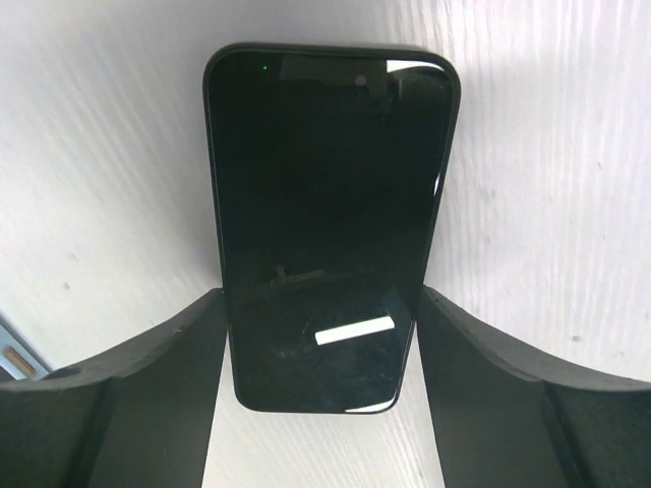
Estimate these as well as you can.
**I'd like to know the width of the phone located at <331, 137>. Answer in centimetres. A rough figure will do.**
Around 7 cm across.

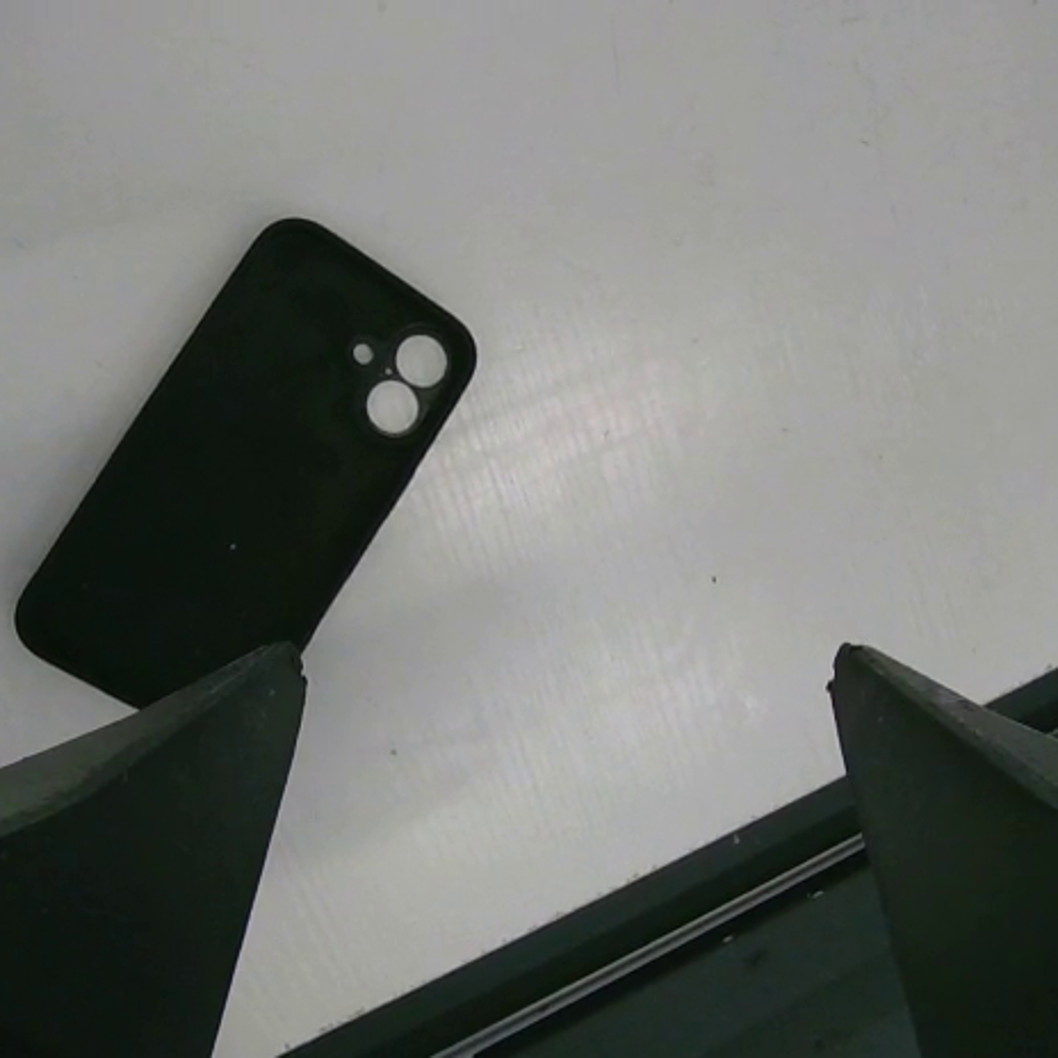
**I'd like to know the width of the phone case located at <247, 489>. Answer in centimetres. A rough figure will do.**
Around 8 cm across.

